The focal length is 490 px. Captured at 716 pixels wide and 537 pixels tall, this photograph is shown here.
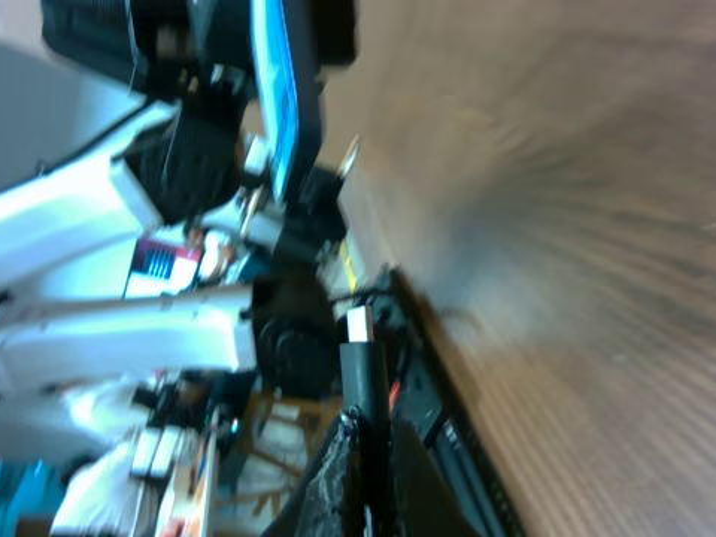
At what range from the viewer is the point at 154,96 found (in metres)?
0.296

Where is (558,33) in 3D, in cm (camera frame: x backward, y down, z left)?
(-40.8, -20.5, -17.5)

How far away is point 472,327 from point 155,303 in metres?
0.260

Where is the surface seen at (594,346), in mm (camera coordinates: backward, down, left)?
(-282, 47, -142)

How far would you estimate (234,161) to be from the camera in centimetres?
30.5

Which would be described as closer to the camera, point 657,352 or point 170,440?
point 657,352

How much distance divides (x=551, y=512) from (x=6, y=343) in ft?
1.280

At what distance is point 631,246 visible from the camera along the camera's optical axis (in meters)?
0.277

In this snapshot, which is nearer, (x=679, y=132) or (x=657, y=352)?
(x=657, y=352)

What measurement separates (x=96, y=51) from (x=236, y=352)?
22.5 cm

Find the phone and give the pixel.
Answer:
(275, 90)

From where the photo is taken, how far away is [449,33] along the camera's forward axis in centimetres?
65.5

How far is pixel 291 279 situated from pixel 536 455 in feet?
0.792

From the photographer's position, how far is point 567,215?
337mm

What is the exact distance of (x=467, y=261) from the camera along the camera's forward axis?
446 millimetres

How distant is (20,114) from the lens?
123.21 inches

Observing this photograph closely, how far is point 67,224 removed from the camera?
1.059ft
